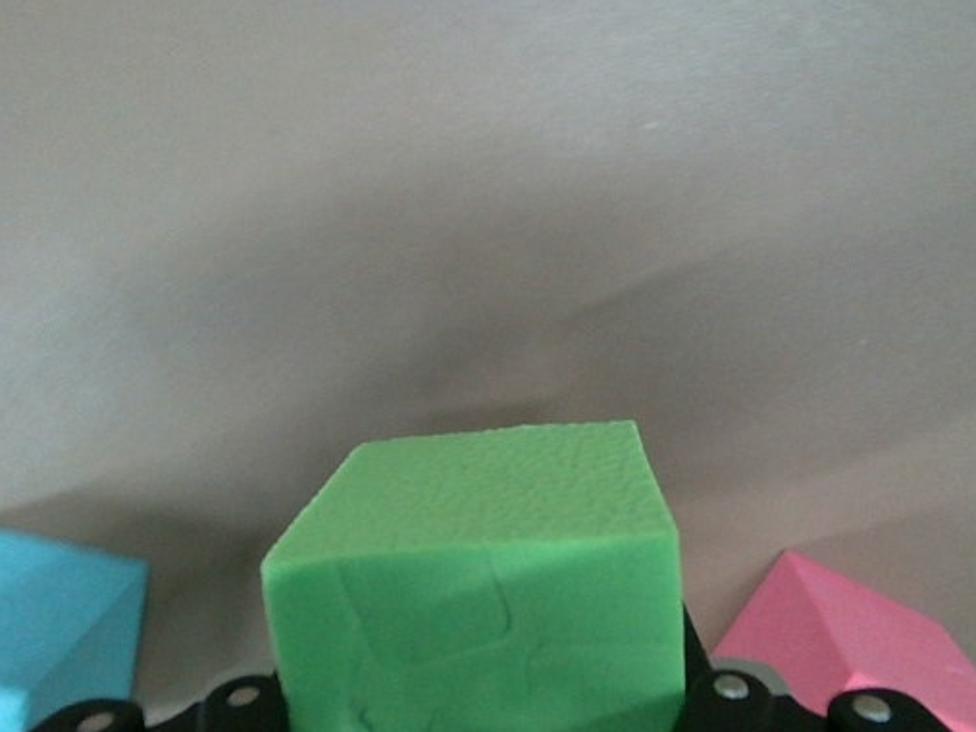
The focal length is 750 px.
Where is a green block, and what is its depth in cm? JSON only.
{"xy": [472, 594], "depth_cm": 10.6}
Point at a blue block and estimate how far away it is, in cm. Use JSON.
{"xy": [37, 613], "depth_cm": 20.9}
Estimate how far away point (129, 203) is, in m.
0.206
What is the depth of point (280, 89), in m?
0.198
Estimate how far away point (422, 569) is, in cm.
10.6
